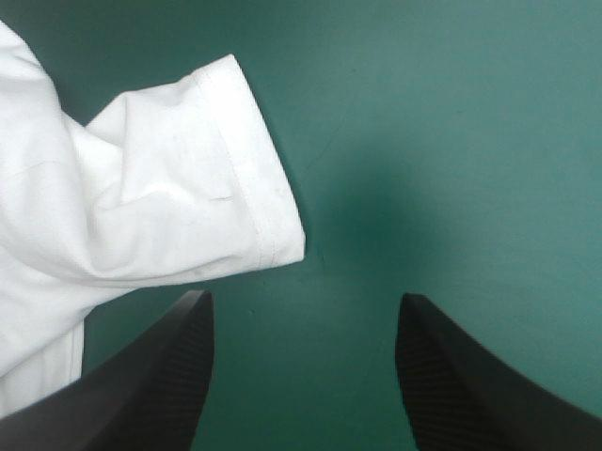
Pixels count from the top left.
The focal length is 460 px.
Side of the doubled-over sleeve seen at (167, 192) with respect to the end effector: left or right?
left

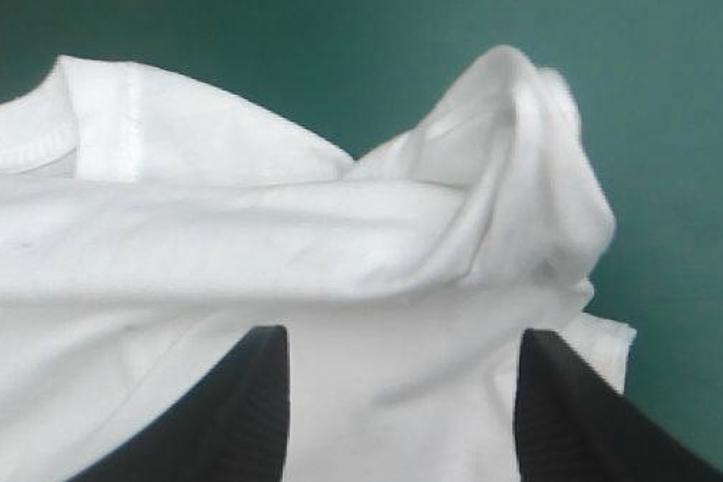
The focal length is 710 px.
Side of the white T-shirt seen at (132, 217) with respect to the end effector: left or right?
left

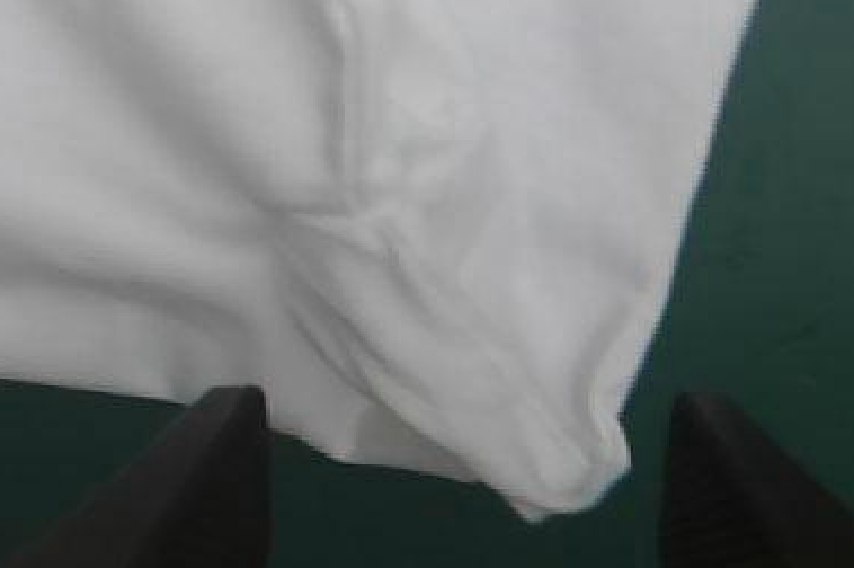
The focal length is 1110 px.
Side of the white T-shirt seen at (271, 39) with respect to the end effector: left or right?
left

